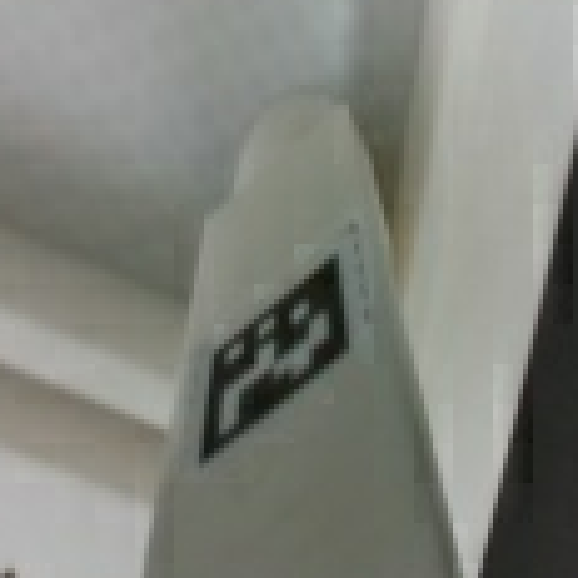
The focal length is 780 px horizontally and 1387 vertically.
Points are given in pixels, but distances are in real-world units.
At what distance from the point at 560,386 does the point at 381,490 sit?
0.428ft

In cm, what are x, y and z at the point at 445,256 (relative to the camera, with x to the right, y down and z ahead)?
(3.1, -0.4, 15.4)

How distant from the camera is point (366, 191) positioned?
0.127 m

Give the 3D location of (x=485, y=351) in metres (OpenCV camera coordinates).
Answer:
(0.040, 0.007, 0.158)

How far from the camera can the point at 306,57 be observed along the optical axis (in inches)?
6.82

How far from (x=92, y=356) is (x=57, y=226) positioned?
0.026 meters

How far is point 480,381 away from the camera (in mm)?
159

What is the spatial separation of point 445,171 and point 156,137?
66 millimetres

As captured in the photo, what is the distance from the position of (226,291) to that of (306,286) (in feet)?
0.063

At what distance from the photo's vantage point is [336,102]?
17.2 centimetres

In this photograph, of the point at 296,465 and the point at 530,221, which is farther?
the point at 530,221

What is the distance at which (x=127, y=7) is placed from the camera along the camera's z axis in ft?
0.562

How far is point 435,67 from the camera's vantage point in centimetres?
15.5

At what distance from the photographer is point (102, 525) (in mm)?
168

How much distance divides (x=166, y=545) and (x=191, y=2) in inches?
3.87

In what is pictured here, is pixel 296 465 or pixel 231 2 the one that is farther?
pixel 231 2

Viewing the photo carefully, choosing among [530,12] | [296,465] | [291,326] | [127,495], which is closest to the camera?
[296,465]

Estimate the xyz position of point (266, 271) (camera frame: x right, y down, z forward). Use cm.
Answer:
(-0.3, -0.2, 12.2)

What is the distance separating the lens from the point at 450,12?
147mm

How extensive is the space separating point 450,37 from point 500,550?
0.283 feet

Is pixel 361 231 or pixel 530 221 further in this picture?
pixel 530 221

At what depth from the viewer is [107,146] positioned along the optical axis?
0.178 metres

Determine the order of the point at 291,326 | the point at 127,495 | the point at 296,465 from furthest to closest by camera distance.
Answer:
1. the point at 127,495
2. the point at 291,326
3. the point at 296,465
